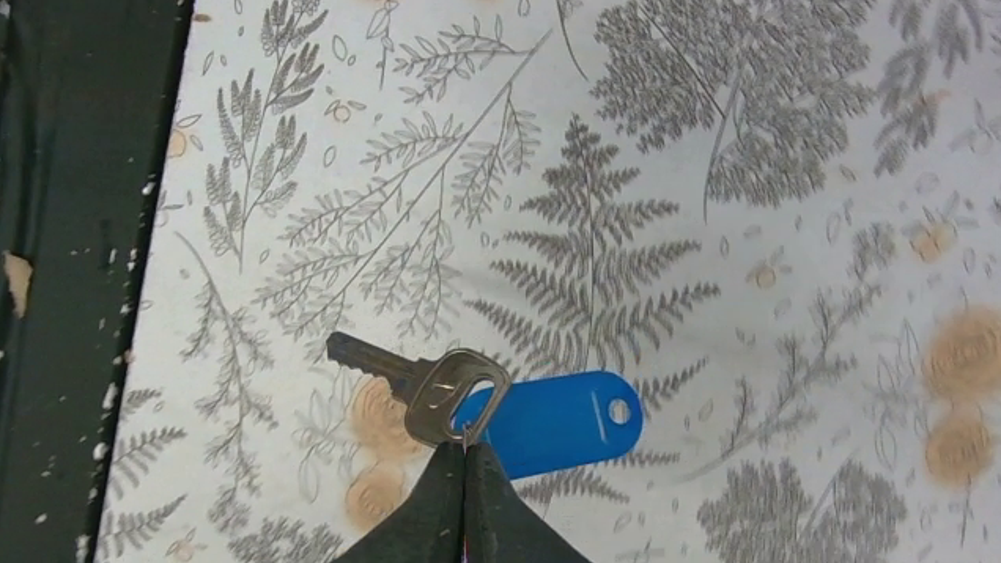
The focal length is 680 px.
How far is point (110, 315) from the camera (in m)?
0.278
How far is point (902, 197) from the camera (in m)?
0.265
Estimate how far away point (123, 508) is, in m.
0.297
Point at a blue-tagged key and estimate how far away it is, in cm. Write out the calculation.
Pixel: (567, 420)
Edges: (550, 377), (569, 467)
Size in pixels = sqrt((569 - 550)^2 + (467 - 377)^2) = 92 px
Physical size ≈ 2.2 cm
Distance = focal length * physical size / size in pixels = 680 * 2.2 / 92 = 16.3 cm
